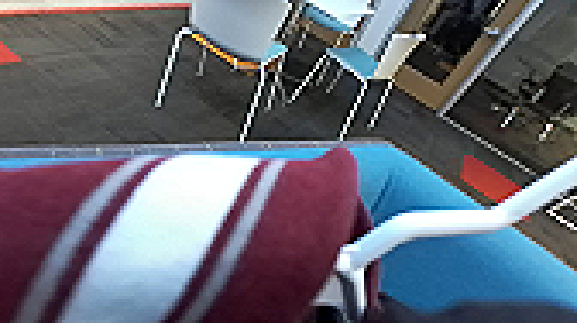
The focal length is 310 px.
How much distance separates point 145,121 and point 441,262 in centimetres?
148.9

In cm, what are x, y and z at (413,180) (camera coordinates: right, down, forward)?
(27.1, 2.2, 64.4)

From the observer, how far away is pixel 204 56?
2.143 metres

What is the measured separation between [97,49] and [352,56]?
164.7cm

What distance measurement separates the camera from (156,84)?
187.1 cm

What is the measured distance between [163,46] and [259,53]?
1107mm

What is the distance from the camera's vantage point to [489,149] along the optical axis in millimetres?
3051

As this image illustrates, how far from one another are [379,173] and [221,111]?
143.5 cm

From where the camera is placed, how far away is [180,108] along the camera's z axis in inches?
70.15

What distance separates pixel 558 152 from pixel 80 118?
4.756 m

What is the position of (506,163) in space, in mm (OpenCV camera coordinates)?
(2132, -66, 2938)

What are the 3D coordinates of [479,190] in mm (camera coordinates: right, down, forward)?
(1486, 158, 2340)

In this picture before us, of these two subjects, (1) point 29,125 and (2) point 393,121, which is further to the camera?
(2) point 393,121

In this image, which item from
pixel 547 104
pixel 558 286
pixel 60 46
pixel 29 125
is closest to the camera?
pixel 558 286

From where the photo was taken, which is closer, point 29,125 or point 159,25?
point 29,125

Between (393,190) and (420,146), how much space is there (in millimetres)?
2156

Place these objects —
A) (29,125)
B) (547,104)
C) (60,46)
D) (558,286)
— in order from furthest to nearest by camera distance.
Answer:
(547,104) → (60,46) → (29,125) → (558,286)

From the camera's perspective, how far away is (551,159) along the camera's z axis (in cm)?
335.3

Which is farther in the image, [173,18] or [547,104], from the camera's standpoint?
[547,104]

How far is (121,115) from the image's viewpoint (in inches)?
61.69

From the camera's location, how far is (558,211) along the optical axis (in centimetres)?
251.5

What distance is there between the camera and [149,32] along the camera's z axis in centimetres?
233.6

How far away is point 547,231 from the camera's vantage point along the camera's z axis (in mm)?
2216
